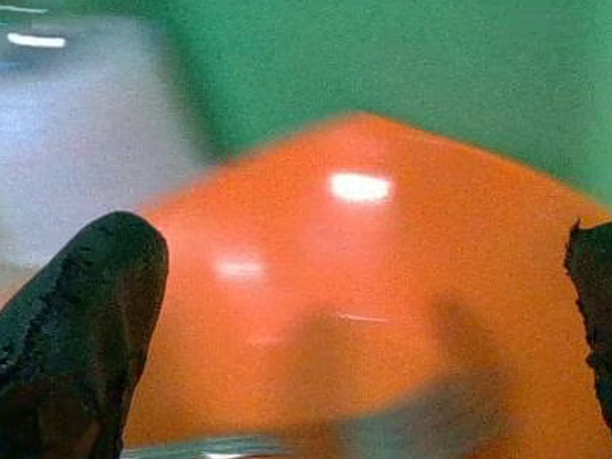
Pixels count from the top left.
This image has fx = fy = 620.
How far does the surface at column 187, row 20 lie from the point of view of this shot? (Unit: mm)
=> The camera's distance to the surface at column 187, row 20 comes out to 279 millimeters.
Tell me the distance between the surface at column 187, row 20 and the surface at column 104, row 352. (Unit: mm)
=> The actual distance between the surface at column 187, row 20 and the surface at column 104, row 352 is close to 233 millimeters.
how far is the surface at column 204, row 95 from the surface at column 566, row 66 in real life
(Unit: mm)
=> Straight-line distance, the surface at column 566, row 66 to the surface at column 204, row 95: 181 millimeters.
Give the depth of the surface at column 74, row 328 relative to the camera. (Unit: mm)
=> From the lens, the surface at column 74, row 328 is about 70 millimeters away.
